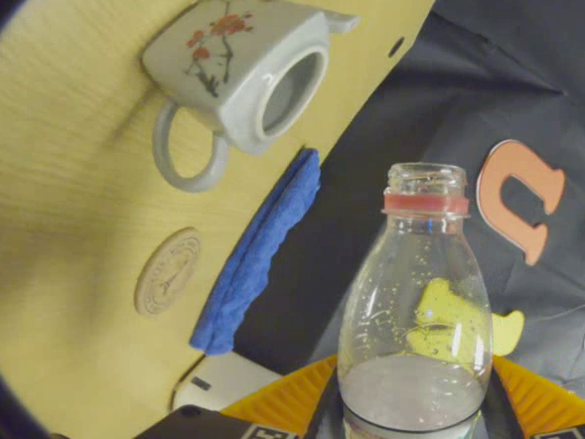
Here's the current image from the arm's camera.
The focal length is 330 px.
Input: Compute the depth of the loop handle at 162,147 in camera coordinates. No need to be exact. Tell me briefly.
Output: Close to 12 centimeters.
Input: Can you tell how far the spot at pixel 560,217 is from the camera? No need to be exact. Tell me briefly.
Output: 70 centimeters or so.
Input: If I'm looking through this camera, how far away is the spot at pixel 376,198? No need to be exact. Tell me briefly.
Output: Estimated at 68 centimeters.
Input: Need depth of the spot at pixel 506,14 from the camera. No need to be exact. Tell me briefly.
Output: Close to 52 centimeters.
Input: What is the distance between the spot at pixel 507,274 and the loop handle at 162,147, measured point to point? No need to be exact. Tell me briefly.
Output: They're about 81 centimeters apart.
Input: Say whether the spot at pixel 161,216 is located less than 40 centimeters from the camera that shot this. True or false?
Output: True
